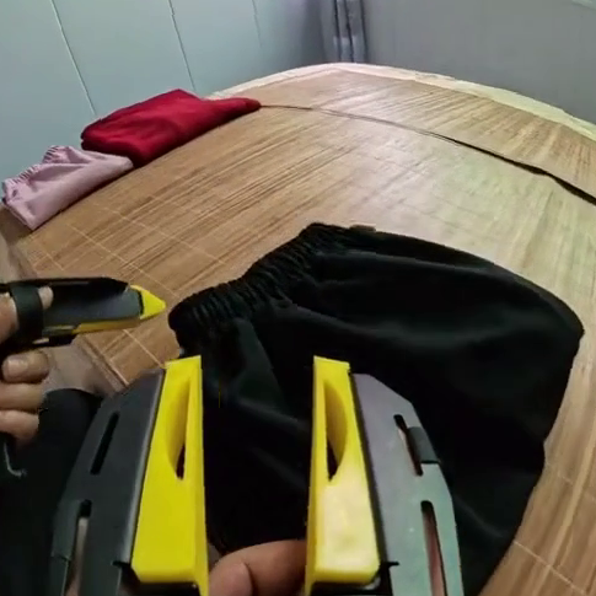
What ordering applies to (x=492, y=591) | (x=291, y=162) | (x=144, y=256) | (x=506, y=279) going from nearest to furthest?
(x=492, y=591)
(x=506, y=279)
(x=144, y=256)
(x=291, y=162)

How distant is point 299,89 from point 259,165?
67.6 centimetres

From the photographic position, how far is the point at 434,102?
36.68 inches

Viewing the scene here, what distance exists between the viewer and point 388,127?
0.733 meters

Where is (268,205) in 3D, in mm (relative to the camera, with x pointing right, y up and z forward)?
(-40, 132, 487)

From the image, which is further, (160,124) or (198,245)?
(160,124)

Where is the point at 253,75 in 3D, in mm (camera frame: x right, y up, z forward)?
(-234, 1392, 1932)

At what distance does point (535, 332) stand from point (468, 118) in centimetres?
84.1

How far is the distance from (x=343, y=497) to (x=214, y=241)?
40.2 cm

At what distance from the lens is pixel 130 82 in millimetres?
1403

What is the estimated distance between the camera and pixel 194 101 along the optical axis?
0.885 m

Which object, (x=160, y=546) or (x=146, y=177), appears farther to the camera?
(x=146, y=177)

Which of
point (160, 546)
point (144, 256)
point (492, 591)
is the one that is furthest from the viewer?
point (144, 256)

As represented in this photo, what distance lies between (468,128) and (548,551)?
86.5 centimetres

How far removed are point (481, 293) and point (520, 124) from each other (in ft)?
3.044

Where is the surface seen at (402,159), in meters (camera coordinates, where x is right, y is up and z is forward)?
(0.188, 0.254, 0.595)

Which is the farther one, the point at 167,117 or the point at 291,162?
the point at 167,117

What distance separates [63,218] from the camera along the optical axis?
0.579m

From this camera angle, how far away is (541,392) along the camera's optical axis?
0.208 meters

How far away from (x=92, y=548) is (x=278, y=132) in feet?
2.669

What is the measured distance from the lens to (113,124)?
0.792 m

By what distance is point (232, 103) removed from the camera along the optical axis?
0.877 m

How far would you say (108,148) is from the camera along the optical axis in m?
0.733
